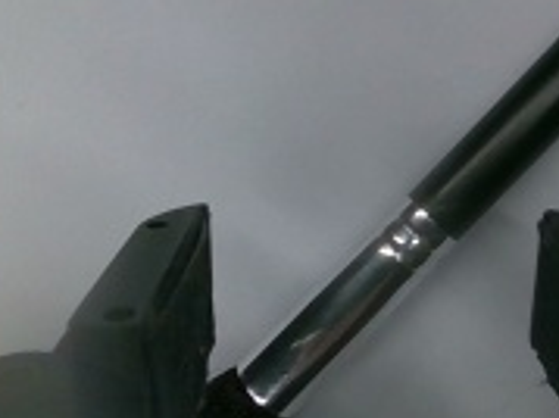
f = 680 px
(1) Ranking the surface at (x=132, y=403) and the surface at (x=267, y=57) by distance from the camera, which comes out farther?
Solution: surface at (x=267, y=57)
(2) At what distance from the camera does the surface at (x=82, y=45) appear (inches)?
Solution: 5.7
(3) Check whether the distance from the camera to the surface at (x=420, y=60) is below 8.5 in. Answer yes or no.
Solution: yes
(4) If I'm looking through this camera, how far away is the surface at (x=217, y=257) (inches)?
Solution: 5.4
